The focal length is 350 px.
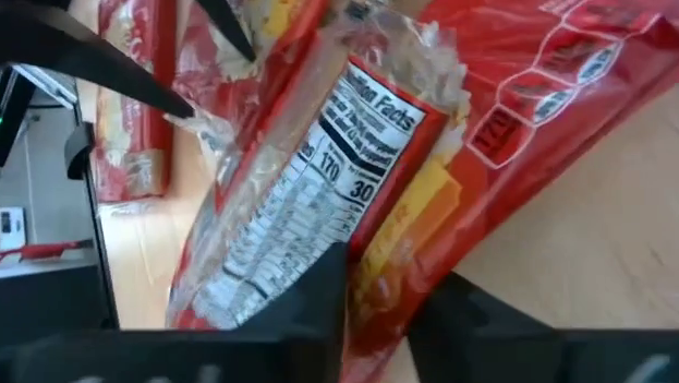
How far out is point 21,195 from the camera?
2.44 meters

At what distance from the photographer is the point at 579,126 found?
0.238ft

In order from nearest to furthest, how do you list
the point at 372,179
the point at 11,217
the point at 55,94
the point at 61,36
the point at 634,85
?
the point at 634,85 → the point at 372,179 → the point at 61,36 → the point at 55,94 → the point at 11,217

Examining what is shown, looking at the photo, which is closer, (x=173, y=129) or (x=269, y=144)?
(x=269, y=144)

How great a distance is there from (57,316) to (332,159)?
2.02 m

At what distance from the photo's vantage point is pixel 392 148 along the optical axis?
0.10 meters

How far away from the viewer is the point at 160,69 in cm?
22.2

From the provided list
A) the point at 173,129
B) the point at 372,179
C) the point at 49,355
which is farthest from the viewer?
the point at 173,129

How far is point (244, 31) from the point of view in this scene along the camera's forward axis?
0.17 metres

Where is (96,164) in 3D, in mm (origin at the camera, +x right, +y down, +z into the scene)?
(-190, -21, 276)

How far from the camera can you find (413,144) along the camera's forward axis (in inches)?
3.74

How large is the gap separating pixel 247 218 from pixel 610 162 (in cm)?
11.4

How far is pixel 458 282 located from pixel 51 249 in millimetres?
2540

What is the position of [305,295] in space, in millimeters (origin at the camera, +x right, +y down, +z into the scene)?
(-7, 21, 71)

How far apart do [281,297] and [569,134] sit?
68mm

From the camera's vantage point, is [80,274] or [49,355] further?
[80,274]

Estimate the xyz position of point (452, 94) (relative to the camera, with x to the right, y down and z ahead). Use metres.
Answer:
(0.029, -0.025, 0.091)

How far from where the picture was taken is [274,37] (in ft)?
0.51

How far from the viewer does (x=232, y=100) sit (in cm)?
16.8

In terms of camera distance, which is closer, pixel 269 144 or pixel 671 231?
pixel 671 231

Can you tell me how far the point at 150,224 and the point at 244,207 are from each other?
137 millimetres

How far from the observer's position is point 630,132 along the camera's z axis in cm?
8.9

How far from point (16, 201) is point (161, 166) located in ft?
9.99
